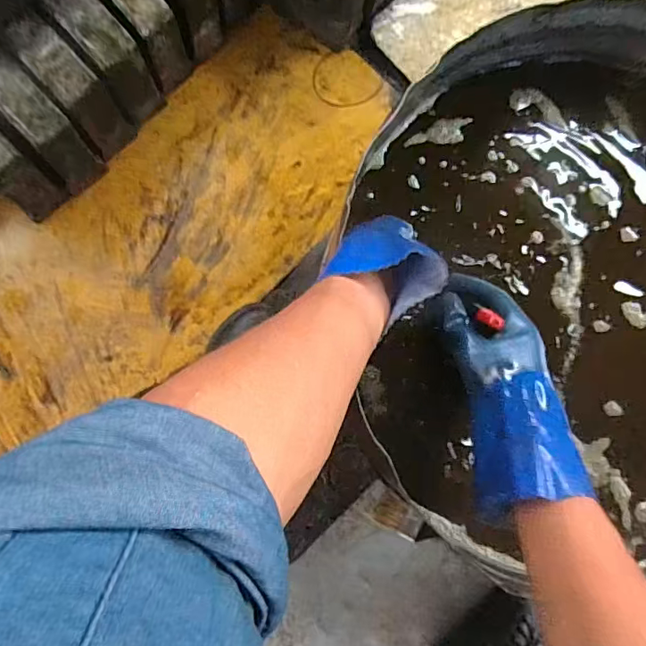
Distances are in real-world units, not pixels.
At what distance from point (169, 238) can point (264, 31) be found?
416 mm

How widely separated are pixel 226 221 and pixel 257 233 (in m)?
0.057

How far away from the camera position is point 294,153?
0.897m

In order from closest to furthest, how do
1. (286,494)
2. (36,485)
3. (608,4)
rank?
(36,485) → (286,494) → (608,4)

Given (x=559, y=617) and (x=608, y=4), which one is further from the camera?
(x=608, y=4)

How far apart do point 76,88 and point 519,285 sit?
64.5 cm

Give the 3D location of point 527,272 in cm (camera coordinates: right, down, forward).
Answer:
(22.3, -5.4, 54.8)

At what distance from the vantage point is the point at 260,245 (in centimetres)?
86.8

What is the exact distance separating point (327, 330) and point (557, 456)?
210 millimetres

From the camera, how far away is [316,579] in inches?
30.37

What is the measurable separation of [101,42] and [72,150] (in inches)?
6.31

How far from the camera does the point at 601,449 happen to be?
1.747ft

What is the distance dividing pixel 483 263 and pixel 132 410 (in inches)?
17.23

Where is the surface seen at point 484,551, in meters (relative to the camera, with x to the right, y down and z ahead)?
(0.167, 0.237, 0.511)

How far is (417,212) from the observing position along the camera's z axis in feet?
1.797

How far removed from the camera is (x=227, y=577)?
19.1cm

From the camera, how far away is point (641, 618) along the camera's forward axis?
29.0 cm

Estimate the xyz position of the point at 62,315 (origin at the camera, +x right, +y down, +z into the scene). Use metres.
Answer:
(-0.426, -0.012, 0.836)

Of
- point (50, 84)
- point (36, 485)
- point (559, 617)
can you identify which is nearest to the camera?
point (36, 485)

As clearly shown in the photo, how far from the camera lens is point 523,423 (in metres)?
0.386

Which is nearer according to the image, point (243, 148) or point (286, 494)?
point (286, 494)

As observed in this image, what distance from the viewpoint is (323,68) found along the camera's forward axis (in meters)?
0.925

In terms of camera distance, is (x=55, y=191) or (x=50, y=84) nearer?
(x=50, y=84)
